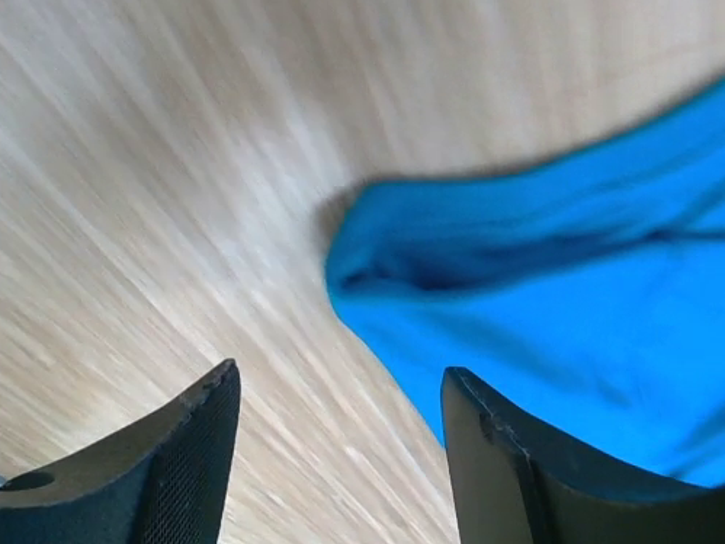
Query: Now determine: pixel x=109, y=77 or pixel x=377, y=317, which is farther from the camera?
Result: Pixel x=377, y=317
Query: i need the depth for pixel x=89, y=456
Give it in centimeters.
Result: 8.5 centimeters
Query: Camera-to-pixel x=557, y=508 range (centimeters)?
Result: 6.8 centimeters
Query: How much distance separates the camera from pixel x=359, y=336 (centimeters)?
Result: 19.4 centimeters
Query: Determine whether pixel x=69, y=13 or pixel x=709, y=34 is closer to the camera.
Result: Pixel x=69, y=13
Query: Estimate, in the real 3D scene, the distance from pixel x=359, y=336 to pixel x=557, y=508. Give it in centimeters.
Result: 12.9 centimeters
